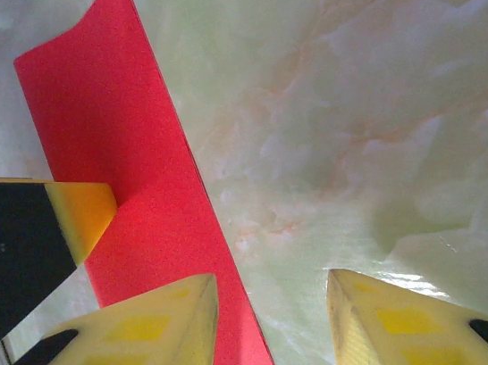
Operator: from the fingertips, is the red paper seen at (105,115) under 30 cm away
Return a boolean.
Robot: true
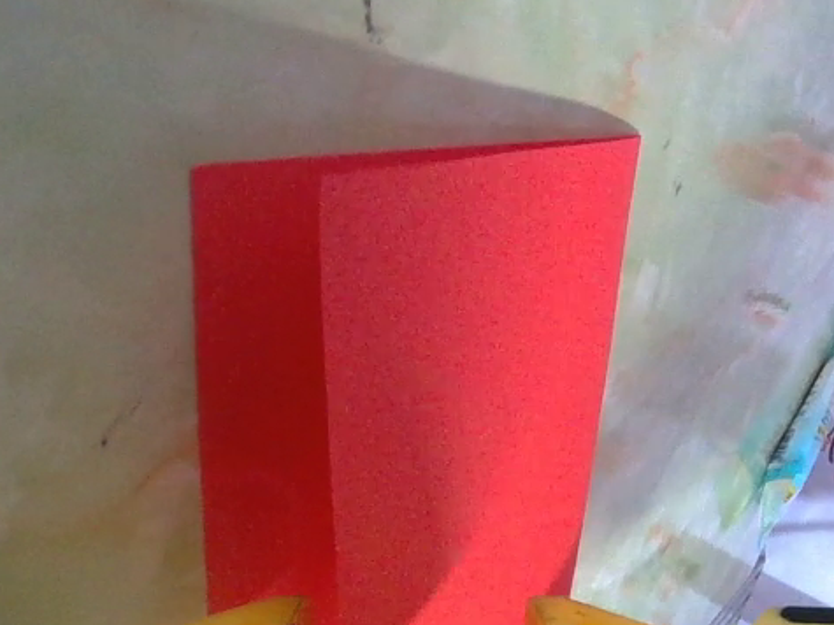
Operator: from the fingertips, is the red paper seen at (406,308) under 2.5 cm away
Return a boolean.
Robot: false
